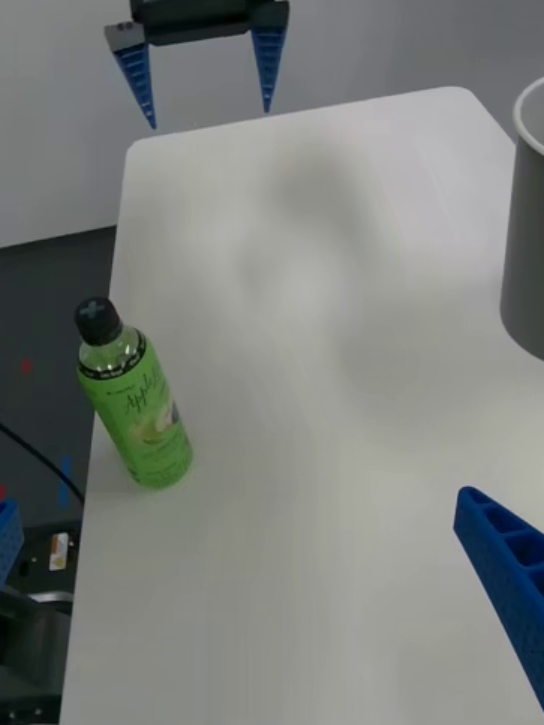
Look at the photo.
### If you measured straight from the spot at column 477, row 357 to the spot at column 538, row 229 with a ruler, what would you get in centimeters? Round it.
15 centimeters

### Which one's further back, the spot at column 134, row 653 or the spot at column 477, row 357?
the spot at column 477, row 357

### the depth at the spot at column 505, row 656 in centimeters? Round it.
42 centimeters

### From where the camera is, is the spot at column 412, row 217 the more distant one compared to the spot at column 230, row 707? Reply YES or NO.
YES

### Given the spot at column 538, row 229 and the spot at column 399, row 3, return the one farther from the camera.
the spot at column 399, row 3

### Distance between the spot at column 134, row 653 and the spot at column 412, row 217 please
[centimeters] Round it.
57 centimeters

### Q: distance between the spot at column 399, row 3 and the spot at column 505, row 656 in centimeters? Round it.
181 centimeters

